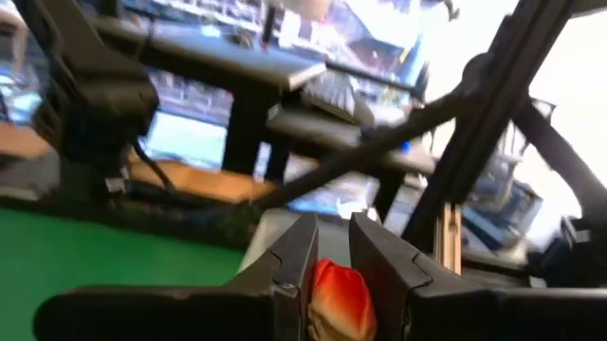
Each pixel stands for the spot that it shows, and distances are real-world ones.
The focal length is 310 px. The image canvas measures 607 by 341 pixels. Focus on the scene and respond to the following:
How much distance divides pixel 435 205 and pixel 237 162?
1.373 feet

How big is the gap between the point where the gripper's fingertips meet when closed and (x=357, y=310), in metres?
0.037

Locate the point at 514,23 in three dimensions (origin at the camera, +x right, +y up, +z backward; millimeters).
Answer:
(175, 127, -255)

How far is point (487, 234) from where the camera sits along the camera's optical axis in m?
2.119

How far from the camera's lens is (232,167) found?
2.078ft

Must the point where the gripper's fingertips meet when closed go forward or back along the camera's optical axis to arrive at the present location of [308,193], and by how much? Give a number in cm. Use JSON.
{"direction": "forward", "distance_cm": 19.0}

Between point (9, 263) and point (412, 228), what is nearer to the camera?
point (9, 263)

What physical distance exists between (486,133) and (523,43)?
0.079 metres

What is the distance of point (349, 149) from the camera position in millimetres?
294

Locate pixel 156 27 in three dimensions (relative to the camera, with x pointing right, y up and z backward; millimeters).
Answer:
(-323, 315, -654)

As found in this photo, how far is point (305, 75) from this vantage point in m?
0.718

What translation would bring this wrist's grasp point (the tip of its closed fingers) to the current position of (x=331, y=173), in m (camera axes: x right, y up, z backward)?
(0.014, 0.019, -0.184)

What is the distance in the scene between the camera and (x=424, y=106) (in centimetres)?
28.6

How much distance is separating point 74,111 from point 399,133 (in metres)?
0.281

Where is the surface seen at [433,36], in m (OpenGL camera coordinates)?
(1.231, 1.331, -2.941)

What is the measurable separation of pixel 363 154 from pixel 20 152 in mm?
411

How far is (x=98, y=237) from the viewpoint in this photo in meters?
0.294

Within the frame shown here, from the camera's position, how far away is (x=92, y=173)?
29.0 cm

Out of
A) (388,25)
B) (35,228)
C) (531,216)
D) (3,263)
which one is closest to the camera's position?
(3,263)

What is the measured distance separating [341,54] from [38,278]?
312.8 cm

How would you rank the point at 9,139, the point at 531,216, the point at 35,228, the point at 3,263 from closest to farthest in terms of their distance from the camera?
the point at 3,263
the point at 35,228
the point at 9,139
the point at 531,216

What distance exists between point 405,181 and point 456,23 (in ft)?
9.600

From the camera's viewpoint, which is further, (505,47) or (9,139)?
(9,139)

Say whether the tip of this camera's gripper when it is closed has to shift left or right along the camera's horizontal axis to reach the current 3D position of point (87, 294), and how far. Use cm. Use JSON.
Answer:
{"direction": "left", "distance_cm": 3.5}

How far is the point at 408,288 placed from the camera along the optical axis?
61mm

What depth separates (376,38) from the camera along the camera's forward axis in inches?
116.82

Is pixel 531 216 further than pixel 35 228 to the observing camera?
Yes
